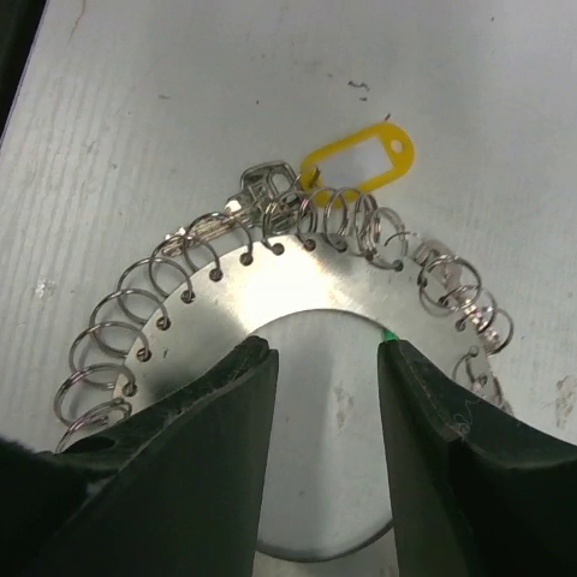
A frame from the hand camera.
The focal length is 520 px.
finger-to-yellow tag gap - 82 millimeters
